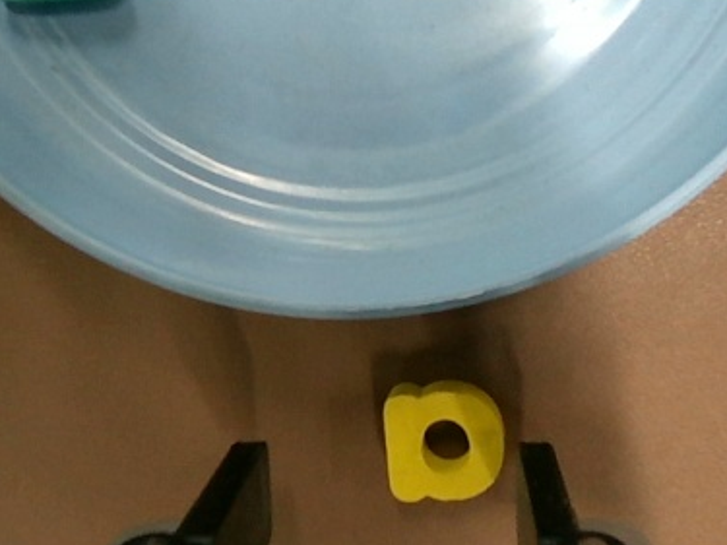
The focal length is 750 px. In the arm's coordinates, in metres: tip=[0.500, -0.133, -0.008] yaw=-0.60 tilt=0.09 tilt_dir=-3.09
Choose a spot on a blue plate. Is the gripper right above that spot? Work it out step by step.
Blue plate: pixel (413, 96)
Going straight down, the gripper lands at: (391, 480)
Offset right in the image ≈ 0.007 m
Offset up in the image ≈ 0.084 m
Image right, in the arm's axes = (cos(yaw), sin(yaw)) = (cos(-0.60), sin(-0.60)) = (0.825, -0.565)
Image up, in the arm's axes = (-sin(yaw), cos(yaw)) = (0.565, 0.825)
Move = offset right × image right + offset up × image up = 0.007 × (0.825, -0.565) + 0.084 × (0.565, 0.825) = (0.053, 0.065) m
Target = tip + move = (0.500, -0.133) + (0.053, 0.065) = (0.553, -0.068) m
Distance to move = √(0.053² + 0.065²) = 0.084 m
Lined up (within 0.02 m)? 0.084 ≥ 0.02, so no
